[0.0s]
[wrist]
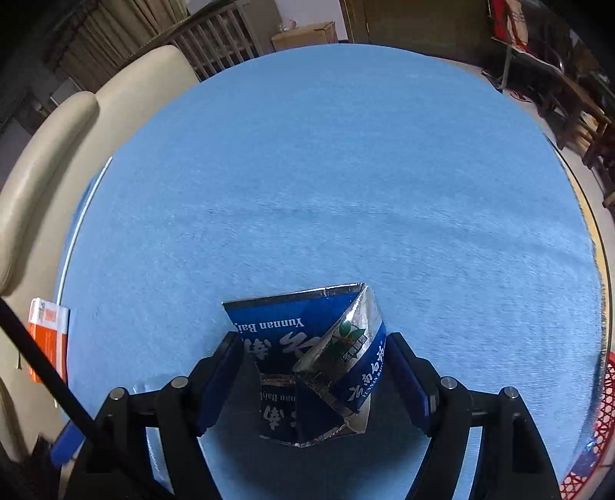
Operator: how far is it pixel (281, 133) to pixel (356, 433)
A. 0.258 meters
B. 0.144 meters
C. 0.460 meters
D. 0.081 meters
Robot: A
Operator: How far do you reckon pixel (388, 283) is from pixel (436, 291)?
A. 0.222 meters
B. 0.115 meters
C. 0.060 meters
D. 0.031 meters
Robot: D
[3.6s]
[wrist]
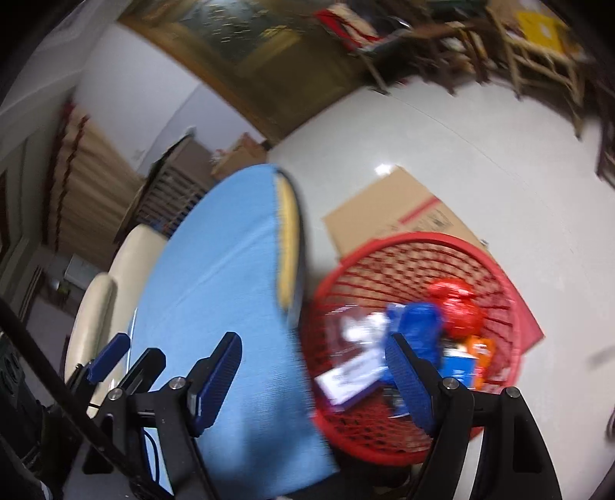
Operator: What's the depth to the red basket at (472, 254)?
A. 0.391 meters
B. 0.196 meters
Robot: B
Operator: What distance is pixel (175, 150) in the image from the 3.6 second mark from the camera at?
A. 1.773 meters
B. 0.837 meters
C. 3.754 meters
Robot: A
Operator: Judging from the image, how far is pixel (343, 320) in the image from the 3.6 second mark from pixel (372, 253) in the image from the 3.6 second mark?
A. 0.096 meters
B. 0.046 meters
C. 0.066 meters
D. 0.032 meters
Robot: A
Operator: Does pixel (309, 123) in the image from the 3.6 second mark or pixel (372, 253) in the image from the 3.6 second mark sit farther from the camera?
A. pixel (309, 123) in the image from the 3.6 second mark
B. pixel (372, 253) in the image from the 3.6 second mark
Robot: A
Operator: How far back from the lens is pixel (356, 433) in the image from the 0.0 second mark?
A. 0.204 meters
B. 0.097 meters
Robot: B
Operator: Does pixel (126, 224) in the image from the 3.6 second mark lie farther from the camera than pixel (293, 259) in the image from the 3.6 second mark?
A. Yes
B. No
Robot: A
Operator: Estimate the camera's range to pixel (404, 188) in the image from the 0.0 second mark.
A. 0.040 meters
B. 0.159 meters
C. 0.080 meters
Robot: B
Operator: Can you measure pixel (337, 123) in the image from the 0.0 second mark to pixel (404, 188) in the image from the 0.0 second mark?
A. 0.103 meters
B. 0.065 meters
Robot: A
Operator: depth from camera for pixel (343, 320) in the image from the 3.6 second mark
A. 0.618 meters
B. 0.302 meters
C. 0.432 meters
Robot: B
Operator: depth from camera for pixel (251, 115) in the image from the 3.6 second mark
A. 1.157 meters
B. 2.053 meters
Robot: B
